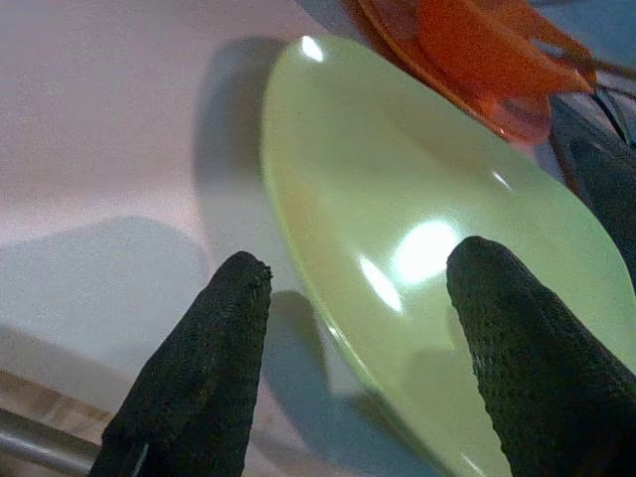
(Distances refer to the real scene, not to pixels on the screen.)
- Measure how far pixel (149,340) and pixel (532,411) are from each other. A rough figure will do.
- roughly 9 cm
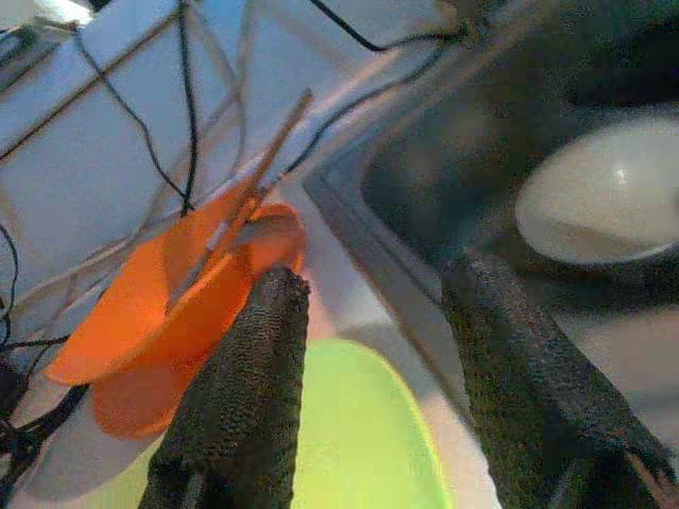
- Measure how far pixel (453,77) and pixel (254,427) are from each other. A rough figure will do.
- roughly 46 cm
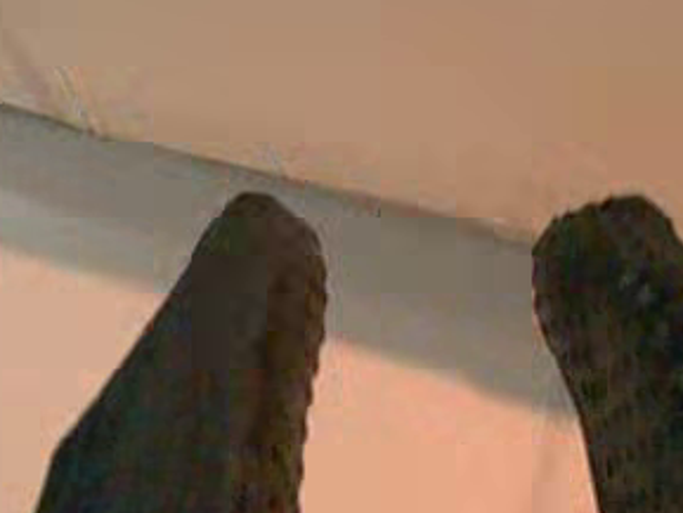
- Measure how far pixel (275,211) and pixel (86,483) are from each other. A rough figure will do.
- roughly 4 cm
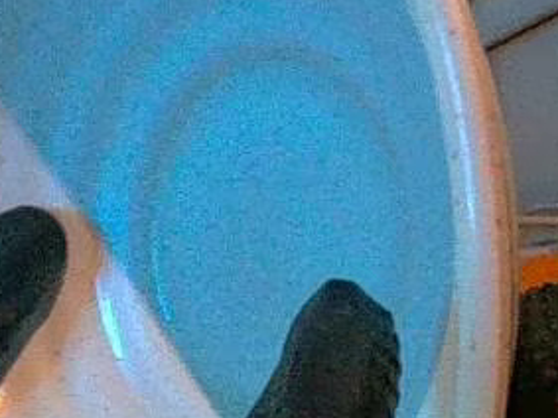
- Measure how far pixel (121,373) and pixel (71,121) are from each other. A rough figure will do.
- roughly 5 cm
